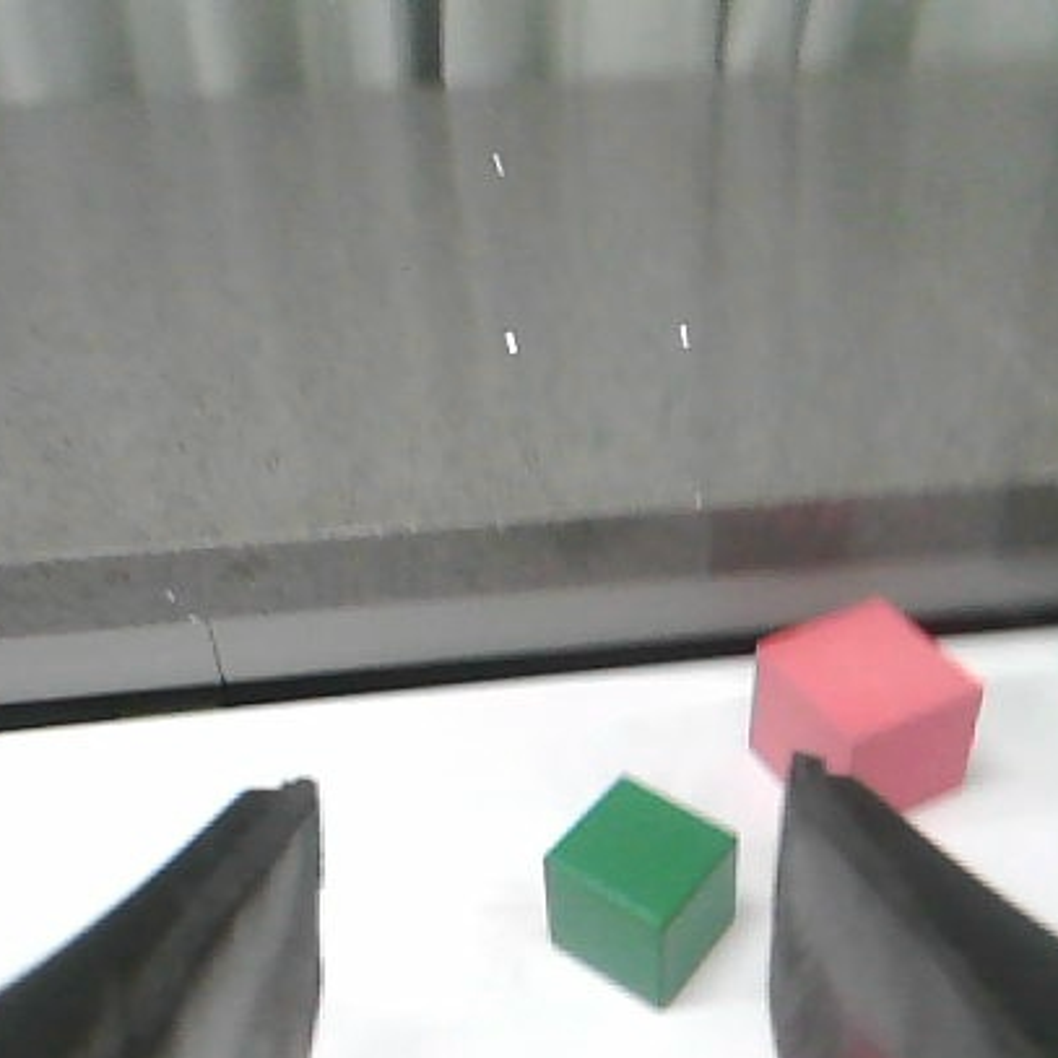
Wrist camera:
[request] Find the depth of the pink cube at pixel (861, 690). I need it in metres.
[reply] roughly 0.475 m
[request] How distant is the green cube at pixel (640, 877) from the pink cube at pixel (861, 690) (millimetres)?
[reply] roughly 116 mm
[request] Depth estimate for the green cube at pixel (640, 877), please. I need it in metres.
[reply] roughly 0.423 m
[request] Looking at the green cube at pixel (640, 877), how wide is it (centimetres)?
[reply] roughly 6.5 cm
